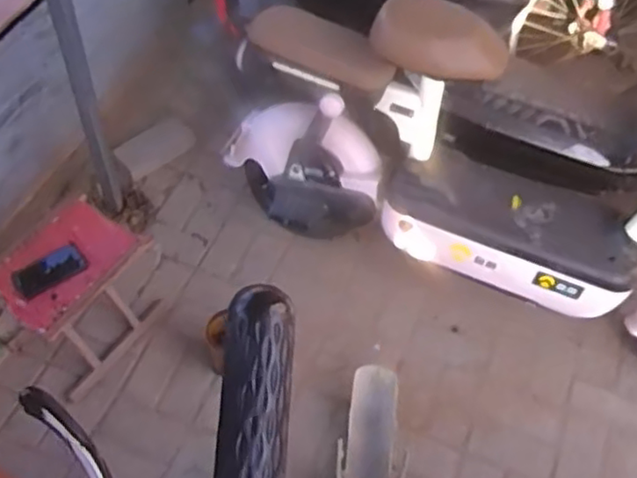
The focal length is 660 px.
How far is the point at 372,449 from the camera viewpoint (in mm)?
1417

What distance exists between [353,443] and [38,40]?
1266mm

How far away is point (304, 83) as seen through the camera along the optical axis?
4.754ft

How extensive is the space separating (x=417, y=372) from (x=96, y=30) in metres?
1.316

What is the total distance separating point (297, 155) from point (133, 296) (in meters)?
0.534

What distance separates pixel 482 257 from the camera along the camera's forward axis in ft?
4.807

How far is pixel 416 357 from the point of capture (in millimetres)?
1618

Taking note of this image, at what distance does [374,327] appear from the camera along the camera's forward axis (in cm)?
165.6

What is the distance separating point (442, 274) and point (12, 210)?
46.26 inches

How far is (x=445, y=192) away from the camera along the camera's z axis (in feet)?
4.883

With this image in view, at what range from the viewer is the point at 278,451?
0.989ft

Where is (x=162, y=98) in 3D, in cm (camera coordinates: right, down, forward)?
(-52.1, -46.7, 216.8)

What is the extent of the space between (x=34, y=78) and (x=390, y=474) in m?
1.293

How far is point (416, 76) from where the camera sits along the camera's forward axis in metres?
1.420

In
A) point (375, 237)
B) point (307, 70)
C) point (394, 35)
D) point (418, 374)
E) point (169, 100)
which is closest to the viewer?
point (394, 35)

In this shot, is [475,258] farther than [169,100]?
No

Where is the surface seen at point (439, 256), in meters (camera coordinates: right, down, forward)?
(0.271, 0.038, 1.495)

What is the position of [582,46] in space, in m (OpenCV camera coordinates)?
(0.671, -0.490, 1.720)

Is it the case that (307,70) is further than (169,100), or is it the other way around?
(169,100)

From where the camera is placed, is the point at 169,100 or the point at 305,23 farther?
the point at 169,100

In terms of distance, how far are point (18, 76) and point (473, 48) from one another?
3.617 feet

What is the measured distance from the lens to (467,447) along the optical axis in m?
1.488

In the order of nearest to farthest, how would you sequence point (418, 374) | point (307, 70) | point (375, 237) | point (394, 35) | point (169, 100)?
point (394, 35)
point (307, 70)
point (418, 374)
point (375, 237)
point (169, 100)
